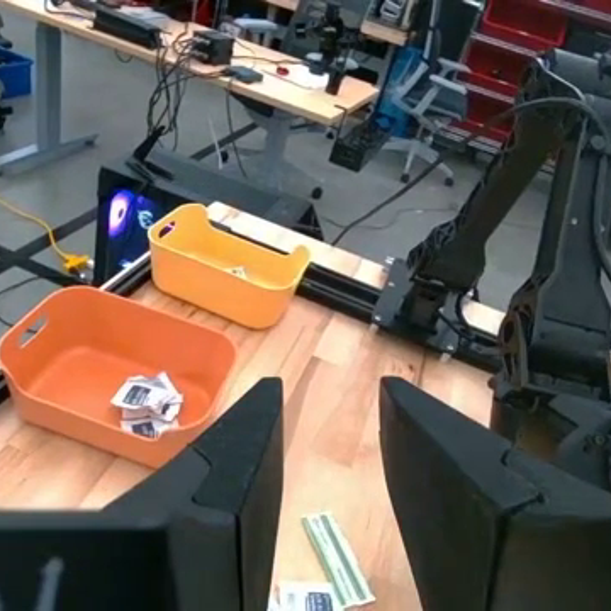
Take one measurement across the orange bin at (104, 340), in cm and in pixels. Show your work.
Physical span ≈ 15.3 cm
Edge pixels: (83, 442), (134, 303)
Span in pixels = √((134 - 83)² + (442 - 303)²) = 148 px
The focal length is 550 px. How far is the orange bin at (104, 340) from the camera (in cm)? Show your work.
Depth = focal length × physical span / span in pixels = 550 × 15.3 / 148 = 56.9 cm
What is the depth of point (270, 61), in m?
2.226
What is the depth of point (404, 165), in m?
3.784
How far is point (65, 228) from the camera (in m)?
2.330
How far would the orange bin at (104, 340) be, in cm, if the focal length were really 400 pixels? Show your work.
Depth = focal length × physical span / span in pixels = 400 × 15.3 / 148 = 41.4 cm
